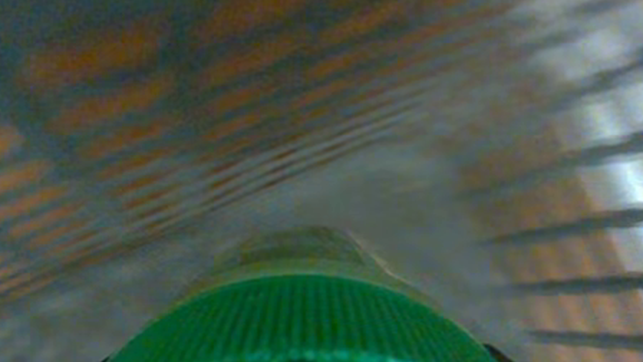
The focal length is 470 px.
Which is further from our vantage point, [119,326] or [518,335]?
[518,335]

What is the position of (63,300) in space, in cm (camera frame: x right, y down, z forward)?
(-14.5, 6.7, 25.3)

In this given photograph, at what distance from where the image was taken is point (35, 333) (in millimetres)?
247

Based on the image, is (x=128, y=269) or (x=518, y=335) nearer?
(x=128, y=269)

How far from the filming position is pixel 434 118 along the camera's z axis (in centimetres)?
30.6

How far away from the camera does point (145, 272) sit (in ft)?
0.883

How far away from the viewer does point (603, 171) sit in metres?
0.244

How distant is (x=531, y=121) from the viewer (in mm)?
269

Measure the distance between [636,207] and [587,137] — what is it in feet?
0.139

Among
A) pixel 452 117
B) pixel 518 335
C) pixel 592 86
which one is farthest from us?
pixel 518 335

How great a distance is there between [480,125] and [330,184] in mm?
100

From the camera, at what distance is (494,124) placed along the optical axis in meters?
0.289

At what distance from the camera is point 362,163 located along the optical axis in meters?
0.313

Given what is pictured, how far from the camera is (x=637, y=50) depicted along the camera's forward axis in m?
0.213

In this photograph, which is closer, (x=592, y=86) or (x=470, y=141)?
(x=592, y=86)

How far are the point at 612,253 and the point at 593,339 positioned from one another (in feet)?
0.218

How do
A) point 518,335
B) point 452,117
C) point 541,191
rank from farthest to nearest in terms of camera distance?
point 518,335 → point 452,117 → point 541,191

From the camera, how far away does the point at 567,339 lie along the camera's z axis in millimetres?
303

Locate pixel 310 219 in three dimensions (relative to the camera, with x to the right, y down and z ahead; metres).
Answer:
(-0.007, 0.025, 0.300)

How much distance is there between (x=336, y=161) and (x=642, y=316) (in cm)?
19.4

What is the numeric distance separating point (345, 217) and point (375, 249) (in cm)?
2.9

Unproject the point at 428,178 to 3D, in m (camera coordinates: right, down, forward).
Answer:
(0.073, -0.001, 0.325)

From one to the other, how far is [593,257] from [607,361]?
7.0 centimetres
